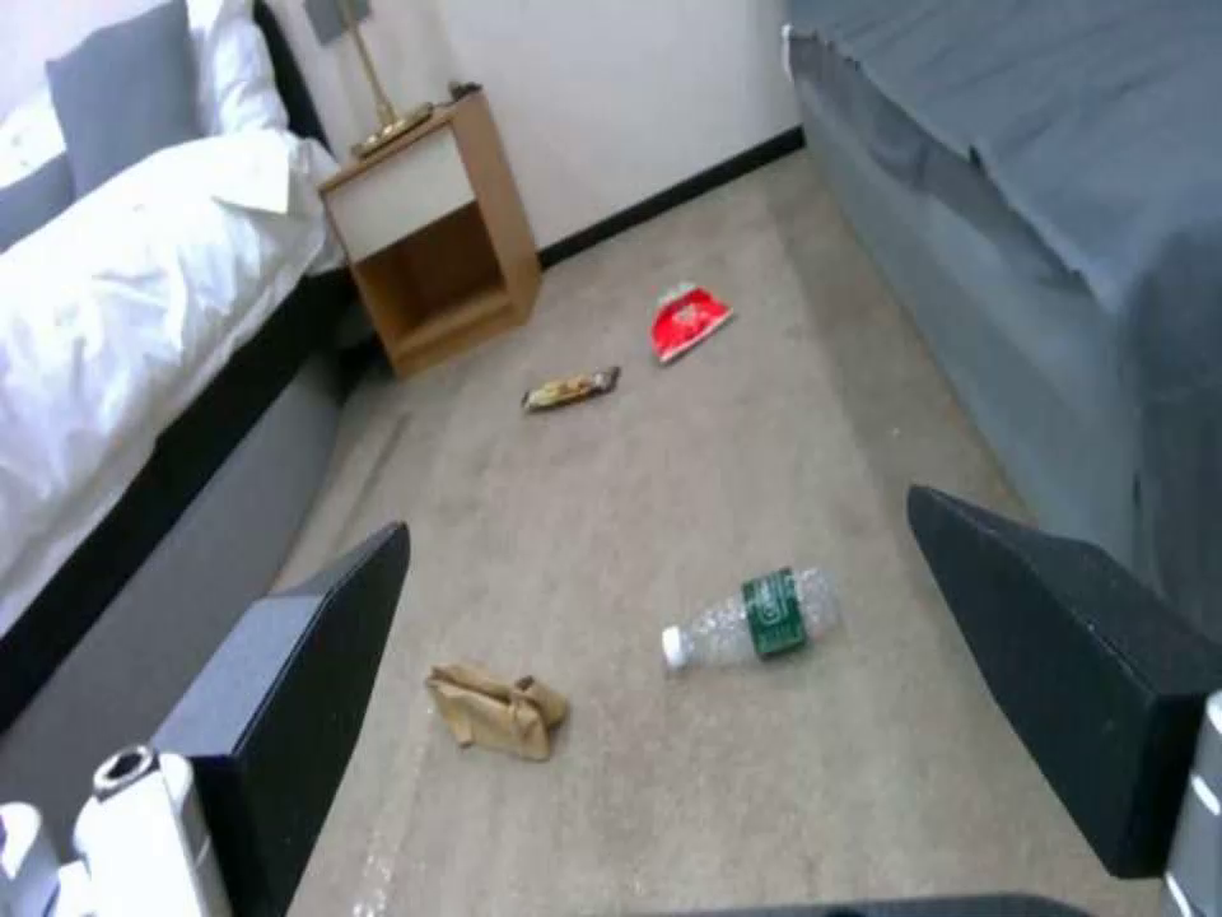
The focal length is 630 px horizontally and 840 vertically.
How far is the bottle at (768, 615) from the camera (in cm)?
66.5
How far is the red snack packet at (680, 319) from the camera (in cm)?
117.5
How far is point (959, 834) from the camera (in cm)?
47.5
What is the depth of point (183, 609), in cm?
105.6
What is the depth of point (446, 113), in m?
1.478
